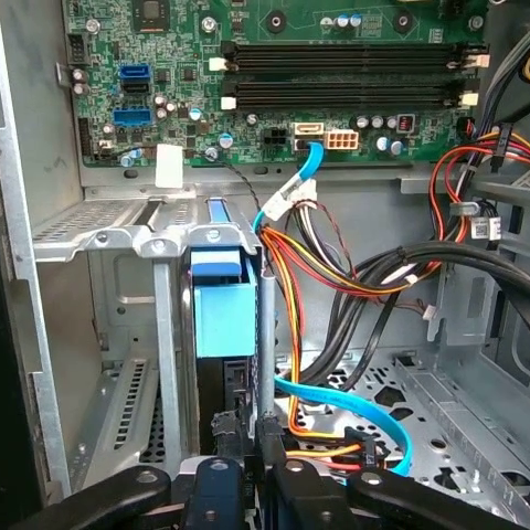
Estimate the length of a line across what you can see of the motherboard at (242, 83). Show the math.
Actual size: about 24.0 cm
Endpoints: (71, 83), (477, 83)
Size in the image = 477 - 71 = 406 px
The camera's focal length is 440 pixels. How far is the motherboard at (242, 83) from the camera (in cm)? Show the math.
Depth = focal length * actual size / size in the image = 440 * 24.0 / 406 = 26.0 cm
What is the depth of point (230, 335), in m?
0.158
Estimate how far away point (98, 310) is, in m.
0.315
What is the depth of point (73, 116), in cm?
26.9
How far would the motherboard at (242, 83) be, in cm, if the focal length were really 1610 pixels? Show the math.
Depth = focal length * actual size / size in the image = 1610 * 24.0 / 406 = 95.2 cm
